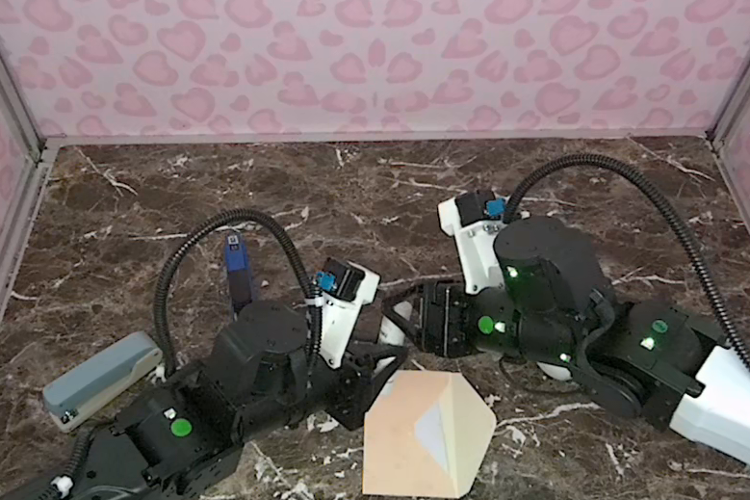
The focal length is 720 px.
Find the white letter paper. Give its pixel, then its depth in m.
(427, 428), 0.911 m
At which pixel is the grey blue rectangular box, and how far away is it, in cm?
(66, 401), 87.6 cm
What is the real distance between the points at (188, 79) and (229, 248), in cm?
30.6
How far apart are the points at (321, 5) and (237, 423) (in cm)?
69.4
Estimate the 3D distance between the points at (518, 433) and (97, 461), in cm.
56.6
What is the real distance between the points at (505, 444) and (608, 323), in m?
0.413
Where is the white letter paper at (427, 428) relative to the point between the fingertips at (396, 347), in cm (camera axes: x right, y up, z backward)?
5.4, -13.9, -17.8
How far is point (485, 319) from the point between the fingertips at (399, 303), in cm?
12.5
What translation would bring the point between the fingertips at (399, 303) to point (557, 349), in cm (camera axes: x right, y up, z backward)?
11.2, -1.3, 15.7
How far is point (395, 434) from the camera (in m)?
0.905
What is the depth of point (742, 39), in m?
1.128
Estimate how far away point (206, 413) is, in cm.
58.6
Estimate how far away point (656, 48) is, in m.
1.132
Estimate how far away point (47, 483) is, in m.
0.493
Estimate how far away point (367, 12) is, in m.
1.086
